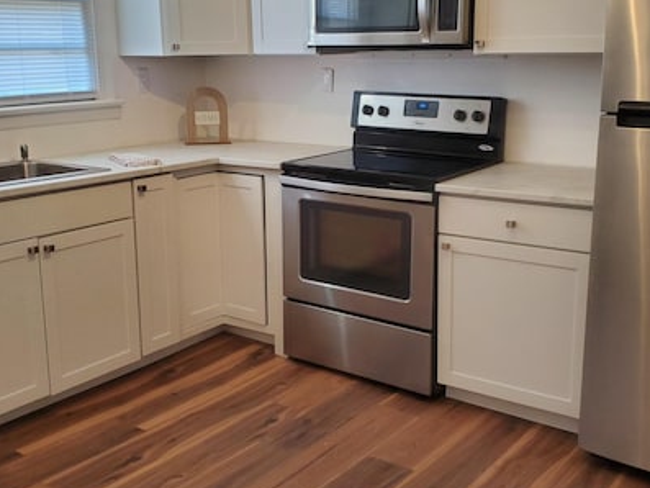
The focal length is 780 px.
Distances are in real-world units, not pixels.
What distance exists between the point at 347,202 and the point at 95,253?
40.6 inches

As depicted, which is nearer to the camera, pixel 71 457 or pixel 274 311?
pixel 71 457

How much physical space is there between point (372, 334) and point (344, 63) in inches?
53.9

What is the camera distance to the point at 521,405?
2956mm

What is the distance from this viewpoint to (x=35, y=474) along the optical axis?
2659 mm

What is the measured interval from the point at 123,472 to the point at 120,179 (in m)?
1.17

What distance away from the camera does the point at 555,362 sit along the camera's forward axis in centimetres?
279

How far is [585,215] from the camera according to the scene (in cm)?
261

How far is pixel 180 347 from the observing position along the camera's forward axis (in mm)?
3710

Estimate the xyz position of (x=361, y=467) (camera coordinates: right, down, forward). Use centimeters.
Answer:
(12, 76, 267)

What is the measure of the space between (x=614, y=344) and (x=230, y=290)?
1.85 meters

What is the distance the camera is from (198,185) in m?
3.54

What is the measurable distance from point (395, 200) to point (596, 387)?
3.30 feet

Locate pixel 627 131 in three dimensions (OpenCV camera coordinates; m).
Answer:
(0.91, -0.34, 2.32)

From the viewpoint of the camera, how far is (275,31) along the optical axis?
3.62 metres

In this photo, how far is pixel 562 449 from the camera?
2.76 meters

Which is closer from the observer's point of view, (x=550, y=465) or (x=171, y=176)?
(x=550, y=465)

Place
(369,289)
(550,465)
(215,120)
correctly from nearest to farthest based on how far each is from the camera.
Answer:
1. (550,465)
2. (369,289)
3. (215,120)

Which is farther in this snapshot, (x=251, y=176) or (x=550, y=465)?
(x=251, y=176)

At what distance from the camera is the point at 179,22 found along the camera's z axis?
365 cm

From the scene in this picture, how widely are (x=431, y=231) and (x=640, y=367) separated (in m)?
0.89

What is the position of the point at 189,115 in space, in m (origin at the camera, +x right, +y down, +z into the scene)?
(-0.71, -0.67, 4.05)

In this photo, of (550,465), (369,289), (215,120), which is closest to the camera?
(550,465)
